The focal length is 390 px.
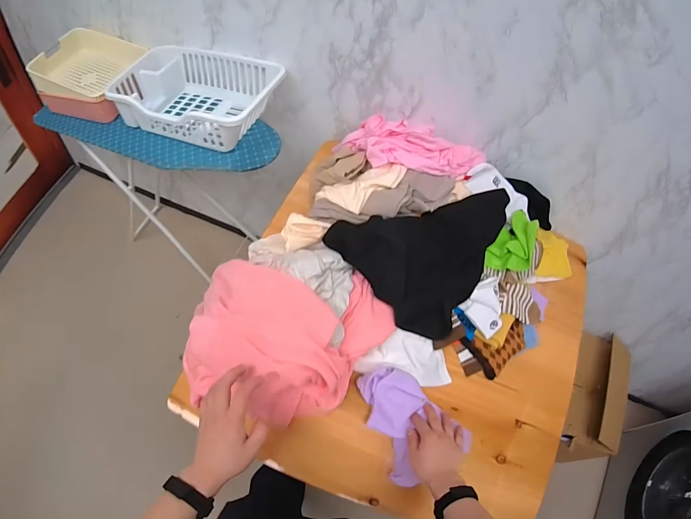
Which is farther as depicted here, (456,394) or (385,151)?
(385,151)

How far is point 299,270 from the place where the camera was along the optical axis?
0.612 meters

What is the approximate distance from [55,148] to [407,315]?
2.071 meters

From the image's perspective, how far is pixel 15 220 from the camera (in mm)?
1491

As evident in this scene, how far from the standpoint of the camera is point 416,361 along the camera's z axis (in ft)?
2.253

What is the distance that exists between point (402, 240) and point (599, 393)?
0.940 m

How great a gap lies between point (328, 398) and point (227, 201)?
1.028 meters

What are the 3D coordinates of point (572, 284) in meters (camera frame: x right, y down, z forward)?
(0.548, 0.057, 0.810)

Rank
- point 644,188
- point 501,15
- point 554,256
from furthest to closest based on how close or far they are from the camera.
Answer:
point 554,256
point 644,188
point 501,15

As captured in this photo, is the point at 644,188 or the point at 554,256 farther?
the point at 554,256

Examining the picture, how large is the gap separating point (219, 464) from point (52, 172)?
2.096m

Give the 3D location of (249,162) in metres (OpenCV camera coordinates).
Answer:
(-0.216, -0.220, 0.835)

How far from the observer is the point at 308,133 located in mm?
983

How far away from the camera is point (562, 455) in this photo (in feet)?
3.088

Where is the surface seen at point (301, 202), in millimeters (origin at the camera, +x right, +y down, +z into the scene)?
(-92, -121, 805)

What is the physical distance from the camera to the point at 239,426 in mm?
428

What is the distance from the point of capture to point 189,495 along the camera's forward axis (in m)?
0.359

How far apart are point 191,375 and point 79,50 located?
108.5 centimetres

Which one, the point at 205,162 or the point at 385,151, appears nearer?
the point at 385,151

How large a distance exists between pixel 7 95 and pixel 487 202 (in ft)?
6.233

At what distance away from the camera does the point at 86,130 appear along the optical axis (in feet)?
2.848

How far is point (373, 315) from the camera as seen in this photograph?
26.11 inches

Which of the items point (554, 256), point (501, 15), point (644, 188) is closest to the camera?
point (501, 15)
